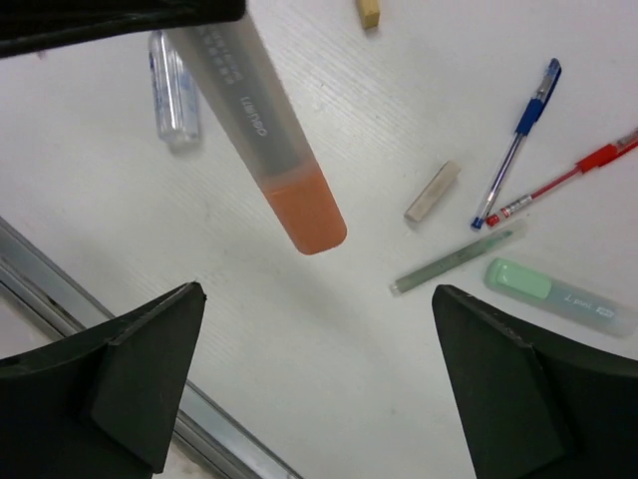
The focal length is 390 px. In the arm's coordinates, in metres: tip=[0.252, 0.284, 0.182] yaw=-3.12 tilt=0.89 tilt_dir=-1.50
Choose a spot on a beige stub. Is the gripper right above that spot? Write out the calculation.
Beige stub: pixel (432, 192)
Going straight down, the gripper lands at: (333, 269)
Gap right in the picture ≈ 0.078 m
Gap up in the picture ≈ 0.060 m
Picture right, in the arm's axes = (cos(yaw), sin(yaw)) = (cos(-3.12), sin(-3.12)) = (-1.000, -0.022)
Picture up, in the arm's axes = (-sin(yaw), cos(yaw)) = (0.022, -1.000)
Move = gap right · picture right + gap up · picture up = 0.078 · (-1.000, -0.022) + 0.060 · (0.022, -1.000) = (-0.077, -0.062) m
Goal = tip + move = (0.252, 0.284) + (-0.077, -0.062) = (0.175, 0.222) m
Distance to move = √((-0.077)² + (-0.062)²) = 0.099 m
Lined up (within 0.02 m)? 0.099 ≥ 0.02, so no
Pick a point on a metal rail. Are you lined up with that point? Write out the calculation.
Metal rail: pixel (229, 439)
Going straight down, the gripper lands at: (333, 269)
Gap right in the picture ≈ -0.090 m
Gap up in the picture ≈ -0.145 m
Picture right, in the arm's axes = (cos(yaw), sin(yaw)) = (cos(-3.12), sin(-3.12)) = (-1.000, -0.022)
Picture up, in the arm's axes = (-sin(yaw), cos(yaw)) = (0.022, -1.000)
Move = gap right · picture right + gap up · picture up = -0.090 · (-1.000, -0.022) + (-0.145) · (0.022, -1.000) = (0.087, 0.147) m
Goal = tip + move = (0.252, 0.284) + (0.087, 0.147) = (0.339, 0.431) m
Distance to move = √(0.087² + 0.147²) = 0.171 m
Lined up (within 0.02 m)? 0.171 ≥ 0.02, so no
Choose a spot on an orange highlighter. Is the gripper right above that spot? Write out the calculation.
Orange highlighter: pixel (264, 130)
Going straight down, the gripper lands at: (333, 269)
Gap right in the picture ≈ -0.012 m
Gap up in the picture ≈ 0.052 m
Picture right, in the arm's axes = (cos(yaw), sin(yaw)) = (cos(-3.12), sin(-3.12)) = (-1.000, -0.022)
Picture up, in the arm's axes = (-sin(yaw), cos(yaw)) = (0.022, -1.000)
Move = gap right · picture right + gap up · picture up = -0.012 · (-1.000, -0.022) + 0.052 · (0.022, -1.000) = (0.013, -0.052) m
Goal = tip + move = (0.252, 0.284) + (0.013, -0.052) = (0.265, 0.232) m
Distance to move = √(0.013² + (-0.052)²) = 0.054 m
Lined up (within 0.02 m)? 0.054 ≥ 0.02, so no
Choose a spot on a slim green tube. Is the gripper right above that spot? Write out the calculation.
Slim green tube: pixel (460, 257)
Going straight down, the gripper lands at: (333, 269)
Gap right in the picture ≈ 0.103 m
Gap up in the picture ≈ 0.009 m
Picture right, in the arm's axes = (cos(yaw), sin(yaw)) = (cos(-3.12), sin(-3.12)) = (-1.000, -0.022)
Picture up, in the arm's axes = (-sin(yaw), cos(yaw)) = (0.022, -1.000)
Move = gap right · picture right + gap up · picture up = 0.103 · (-1.000, -0.022) + 0.009 · (0.022, -1.000) = (-0.103, -0.011) m
Goal = tip + move = (0.252, 0.284) + (-0.103, -0.011) = (0.149, 0.273) m
Distance to move = √((-0.103)² + (-0.011)²) = 0.104 m
Lined up (within 0.02 m)? 0.104 ≥ 0.02, so no
